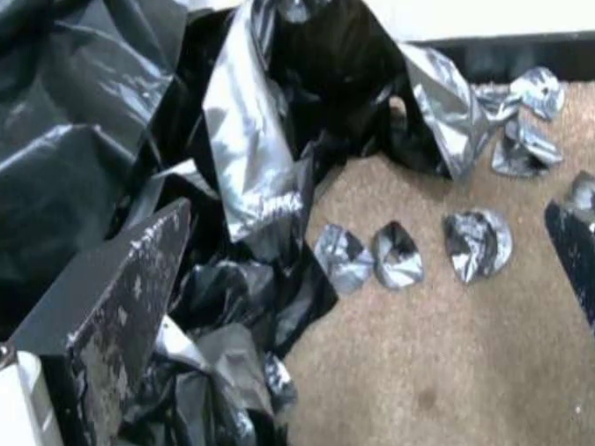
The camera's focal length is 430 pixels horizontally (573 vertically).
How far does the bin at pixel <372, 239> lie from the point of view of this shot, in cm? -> 45.5 cm.
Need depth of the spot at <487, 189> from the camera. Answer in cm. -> 45.5 cm.
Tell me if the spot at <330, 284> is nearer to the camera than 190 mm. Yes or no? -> No.
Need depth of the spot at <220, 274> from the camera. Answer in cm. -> 38.6 cm.
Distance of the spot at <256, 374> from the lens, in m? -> 0.345 m.
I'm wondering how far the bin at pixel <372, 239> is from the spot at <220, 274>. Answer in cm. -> 16.4 cm.
